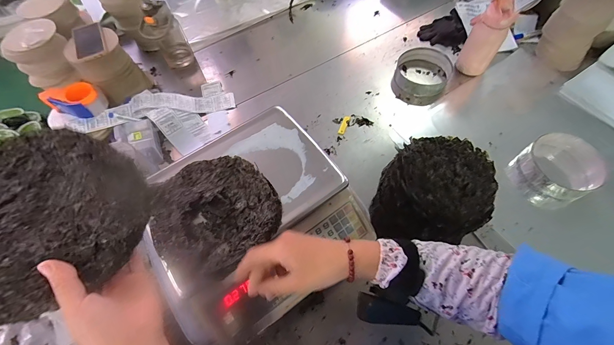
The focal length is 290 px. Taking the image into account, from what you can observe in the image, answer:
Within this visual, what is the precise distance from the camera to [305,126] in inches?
37.61

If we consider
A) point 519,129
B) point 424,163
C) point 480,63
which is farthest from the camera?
point 519,129

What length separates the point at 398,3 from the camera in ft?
4.96

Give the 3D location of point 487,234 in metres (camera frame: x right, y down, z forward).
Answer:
(0.477, 0.165, 0.758)

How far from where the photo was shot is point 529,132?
114.3 cm

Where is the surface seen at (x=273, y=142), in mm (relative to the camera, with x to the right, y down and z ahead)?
(-63, -58, 548)

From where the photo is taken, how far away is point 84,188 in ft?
1.02

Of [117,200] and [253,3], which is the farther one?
[253,3]

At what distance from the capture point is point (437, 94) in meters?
1.01

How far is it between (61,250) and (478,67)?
121.9 centimetres

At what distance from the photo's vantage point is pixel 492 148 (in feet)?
3.02

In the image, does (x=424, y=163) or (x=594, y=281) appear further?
(x=424, y=163)

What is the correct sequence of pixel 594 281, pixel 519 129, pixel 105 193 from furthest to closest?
pixel 519 129, pixel 105 193, pixel 594 281

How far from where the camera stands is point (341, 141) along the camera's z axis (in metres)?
0.92

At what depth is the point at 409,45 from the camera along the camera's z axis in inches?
44.63

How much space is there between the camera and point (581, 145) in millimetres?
867

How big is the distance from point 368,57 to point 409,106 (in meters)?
0.27

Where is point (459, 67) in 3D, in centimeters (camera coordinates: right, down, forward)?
(56.7, -39.3, 106.8)

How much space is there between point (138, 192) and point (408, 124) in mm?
849

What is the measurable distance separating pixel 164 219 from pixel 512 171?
3.153 feet

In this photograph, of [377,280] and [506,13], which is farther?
[506,13]

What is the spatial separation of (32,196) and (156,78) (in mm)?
952

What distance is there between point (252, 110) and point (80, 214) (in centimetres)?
75.5
